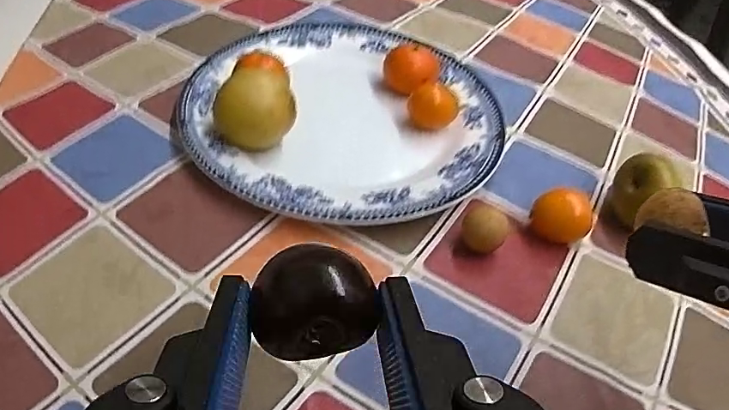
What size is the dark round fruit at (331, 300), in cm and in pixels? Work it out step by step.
Actual span: about 2.7 cm
Edges: (251, 305), (377, 298)
Span in the image = sqrt((377 - 251)^2 + (305 - 298)^2) = 126 px
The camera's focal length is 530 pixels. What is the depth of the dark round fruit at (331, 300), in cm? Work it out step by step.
Depth = focal length * actual span / span in the image = 530 * 2.7 / 126 = 11.4 cm
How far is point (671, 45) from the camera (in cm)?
52.0
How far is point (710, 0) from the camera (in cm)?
130.4
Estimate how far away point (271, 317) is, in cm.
10.5
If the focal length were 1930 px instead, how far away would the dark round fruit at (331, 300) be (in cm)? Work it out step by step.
Depth = focal length * actual span / span in the image = 1930 * 2.7 / 126 = 41.4 cm
